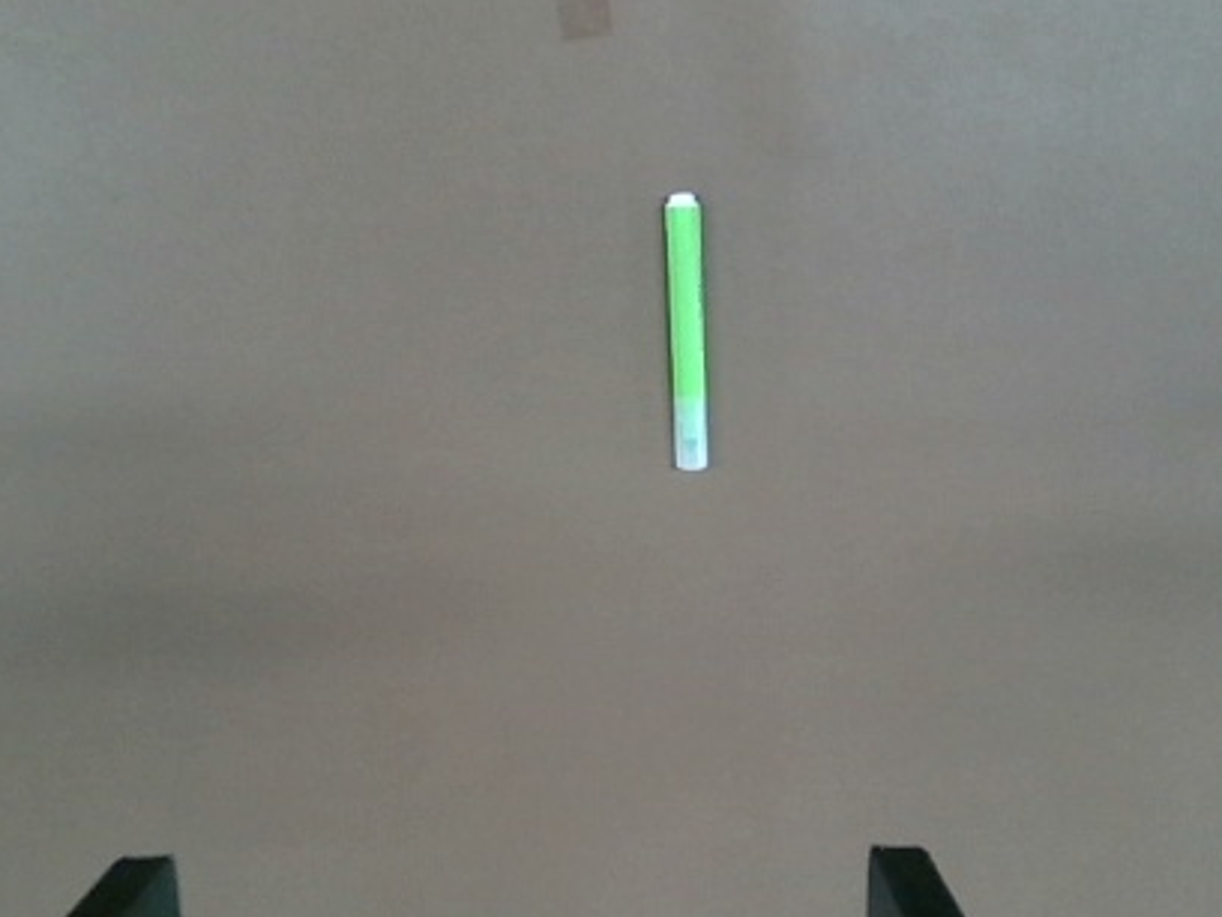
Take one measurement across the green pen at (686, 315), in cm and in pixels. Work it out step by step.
Physical size ≈ 13.3 cm
Opposite edges: (683, 193), (690, 468)
Size in the image = sqrt((690 - 683)^2 + (468 - 193)^2) = 275 px
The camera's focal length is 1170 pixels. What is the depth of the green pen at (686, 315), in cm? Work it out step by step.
Depth = focal length * physical size / size in the image = 1170 * 13.3 / 275 = 56.6 cm
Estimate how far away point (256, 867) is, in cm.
61.1
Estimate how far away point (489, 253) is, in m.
0.553
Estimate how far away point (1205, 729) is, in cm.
61.4
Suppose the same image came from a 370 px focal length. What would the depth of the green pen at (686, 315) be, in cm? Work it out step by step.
Depth = focal length * physical size / size in the image = 370 * 13.3 / 275 = 17.9 cm
